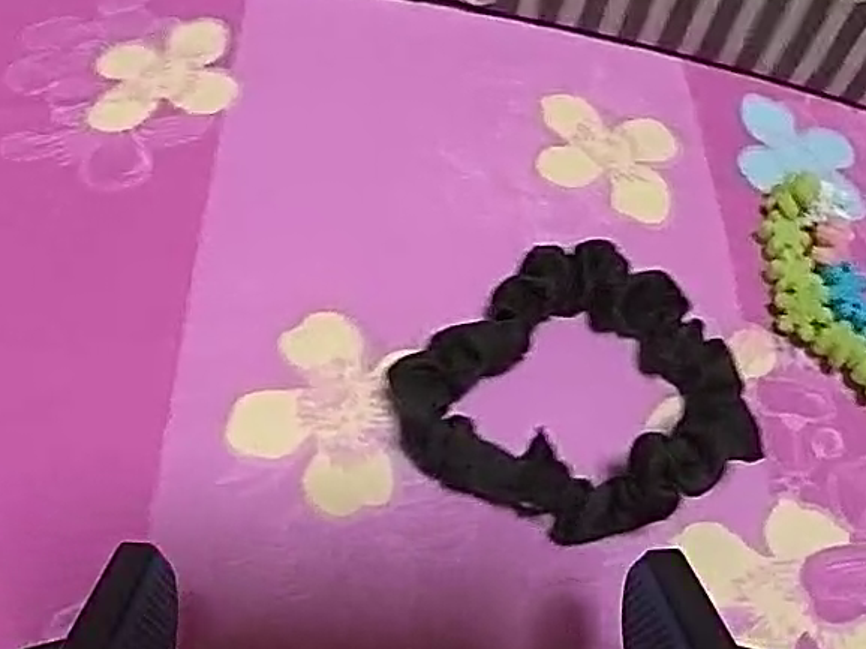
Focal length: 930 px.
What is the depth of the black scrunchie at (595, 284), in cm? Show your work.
True size ~ 5.2 cm
Opposite edges: (488, 304), (661, 519)
Size in the image = sqrt((661 - 488)**2 + (519 - 304)**2) = 276 px
Distance from the camera = focal length * true size / size in the image = 930 * 5.2 / 276 = 17.5 cm
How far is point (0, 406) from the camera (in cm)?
16.4
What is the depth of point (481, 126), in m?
0.210
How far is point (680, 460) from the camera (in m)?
0.165
